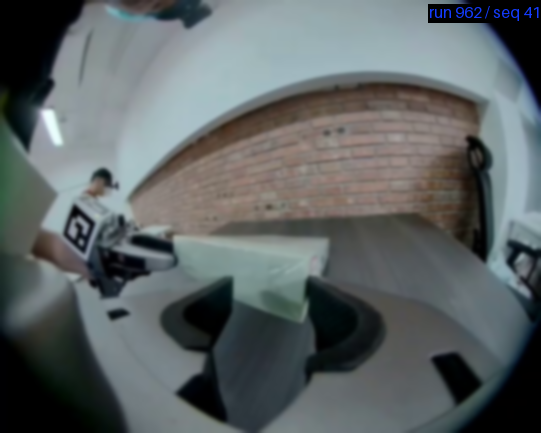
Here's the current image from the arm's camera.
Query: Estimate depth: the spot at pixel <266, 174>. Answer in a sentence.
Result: From the lens, the spot at pixel <266, 174> is about 29.1 in away.
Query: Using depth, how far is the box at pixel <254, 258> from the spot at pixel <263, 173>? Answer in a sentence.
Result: The real-world distance between the box at pixel <254, 258> and the spot at pixel <263, 173> is approximately 27.4 in.
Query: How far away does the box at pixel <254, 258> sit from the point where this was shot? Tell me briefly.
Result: The depth of the box at pixel <254, 258> is 4.2 in.
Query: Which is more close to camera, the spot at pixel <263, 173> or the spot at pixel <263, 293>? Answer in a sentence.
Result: Of the two, the spot at pixel <263, 173> and the spot at pixel <263, 293>, the one nearest the camera is the spot at pixel <263, 293>.
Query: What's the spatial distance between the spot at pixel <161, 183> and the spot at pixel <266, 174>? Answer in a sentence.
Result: From the spot at pixel <161, 183> to the spot at pixel <266, 174> it is 55.6 in.
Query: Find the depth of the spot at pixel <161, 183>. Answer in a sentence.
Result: The spot at pixel <161, 183> lies at roughly 49.8 in from the camera.
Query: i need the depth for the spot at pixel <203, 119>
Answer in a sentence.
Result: The distance between the lens and the spot at pixel <203, 119> is 25.0 in.
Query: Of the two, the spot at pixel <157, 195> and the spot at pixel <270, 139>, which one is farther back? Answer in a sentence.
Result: Of the spot at pixel <157, 195> and the spot at pixel <270, 139>, the more distant from the viewpoint is the spot at pixel <157, 195>.
